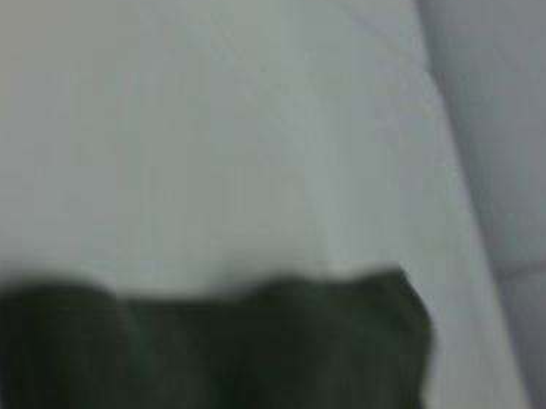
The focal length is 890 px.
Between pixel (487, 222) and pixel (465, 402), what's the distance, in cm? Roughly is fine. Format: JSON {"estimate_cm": 27}
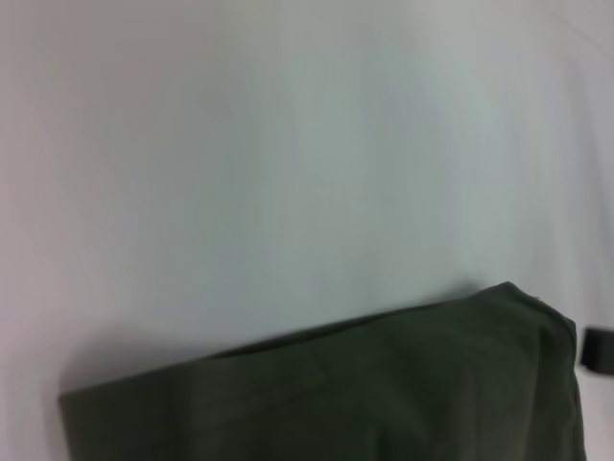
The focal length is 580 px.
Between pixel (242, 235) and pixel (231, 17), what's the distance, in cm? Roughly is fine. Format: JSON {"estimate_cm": 10}
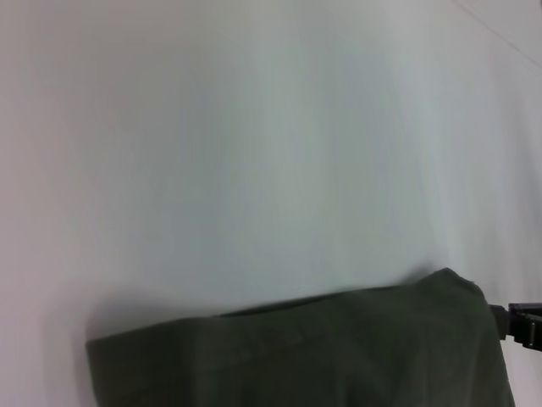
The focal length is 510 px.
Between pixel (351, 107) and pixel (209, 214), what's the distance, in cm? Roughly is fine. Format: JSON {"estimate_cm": 14}
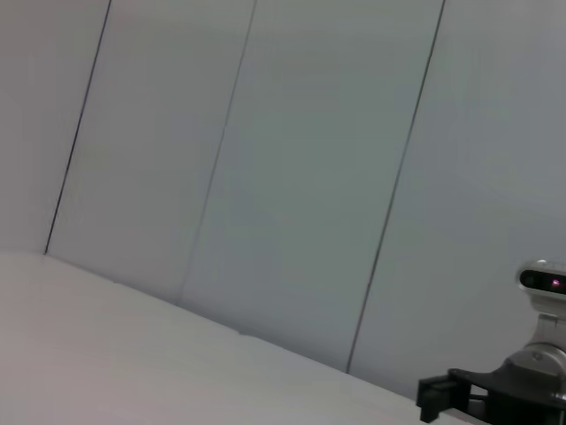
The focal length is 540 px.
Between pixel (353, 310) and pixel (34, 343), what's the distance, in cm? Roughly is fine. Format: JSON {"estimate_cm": 52}
